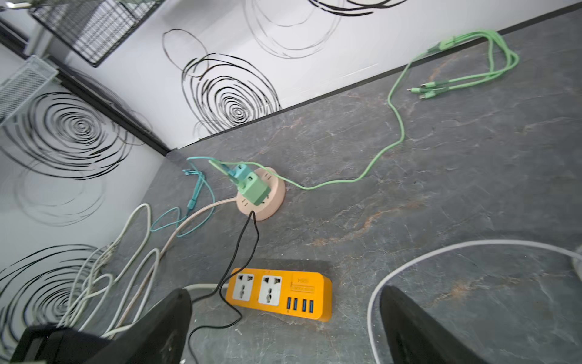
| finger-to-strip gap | 0.202 m |
